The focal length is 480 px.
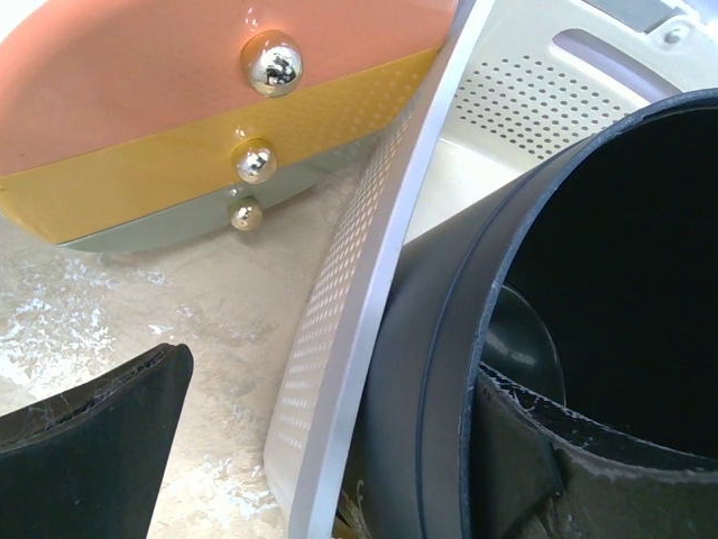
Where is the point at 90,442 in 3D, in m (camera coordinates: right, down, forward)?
(-0.049, 0.032, 0.085)

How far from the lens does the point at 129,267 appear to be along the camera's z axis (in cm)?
34.2

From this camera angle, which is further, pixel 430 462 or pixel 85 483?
pixel 430 462

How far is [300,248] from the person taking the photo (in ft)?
1.271

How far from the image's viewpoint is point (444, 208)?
438 millimetres

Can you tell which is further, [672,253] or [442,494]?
[672,253]

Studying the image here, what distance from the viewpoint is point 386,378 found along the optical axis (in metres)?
0.175

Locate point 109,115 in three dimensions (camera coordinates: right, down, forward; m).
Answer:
(-0.089, -0.055, 0.167)

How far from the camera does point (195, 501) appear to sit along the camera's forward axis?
0.323m

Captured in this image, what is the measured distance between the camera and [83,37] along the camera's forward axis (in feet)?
0.439

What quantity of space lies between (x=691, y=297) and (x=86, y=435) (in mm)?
304

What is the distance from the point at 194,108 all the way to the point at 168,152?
1.20 inches

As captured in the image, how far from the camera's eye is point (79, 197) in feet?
0.678

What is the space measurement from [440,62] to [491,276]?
15.5 cm

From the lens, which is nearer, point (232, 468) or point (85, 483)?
point (85, 483)

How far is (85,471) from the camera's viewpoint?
3.30 inches

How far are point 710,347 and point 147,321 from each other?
35.4 cm

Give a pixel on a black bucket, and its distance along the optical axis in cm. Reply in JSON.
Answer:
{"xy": [638, 258], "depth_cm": 28.9}

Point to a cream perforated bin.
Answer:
(358, 281)
